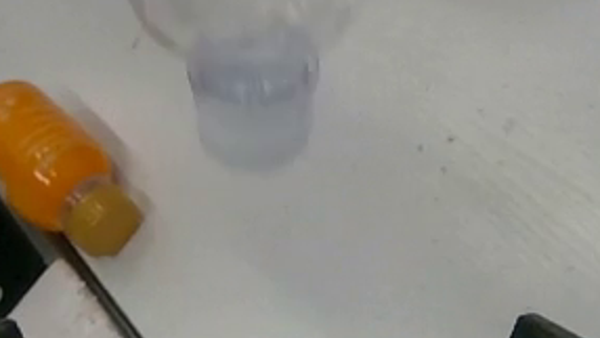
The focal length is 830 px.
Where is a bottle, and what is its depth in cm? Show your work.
Pixel: (32, 152)
Endpoints: (14, 209), (88, 135)
Size in the image = √((88 − 14)² + (209 − 135)²) = 105 px
Real size ≈ 5.9 cm
Depth = focal length × real size ÷ size in the image = 830 × 5.9 ÷ 105 = 46.6 cm
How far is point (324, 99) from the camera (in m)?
0.45
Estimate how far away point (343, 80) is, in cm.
44.9
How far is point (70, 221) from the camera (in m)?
0.46
